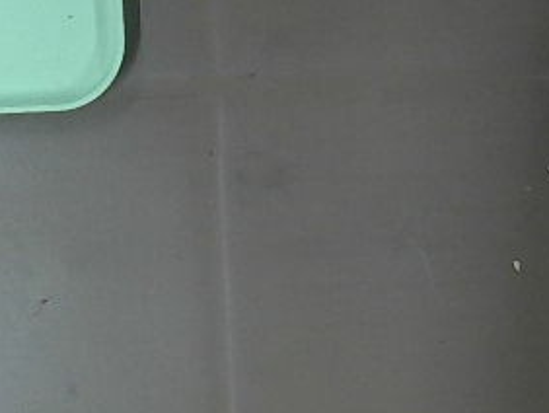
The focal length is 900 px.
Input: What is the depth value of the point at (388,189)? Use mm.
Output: 475 millimeters
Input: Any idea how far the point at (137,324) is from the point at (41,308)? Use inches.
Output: 2.0 inches
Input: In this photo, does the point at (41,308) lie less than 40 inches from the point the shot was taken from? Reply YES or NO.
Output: YES
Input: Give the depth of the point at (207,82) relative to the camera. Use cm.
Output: 45.9 centimeters
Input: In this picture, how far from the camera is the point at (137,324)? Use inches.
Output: 18.7 inches
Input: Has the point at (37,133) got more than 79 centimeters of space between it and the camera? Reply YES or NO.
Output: NO
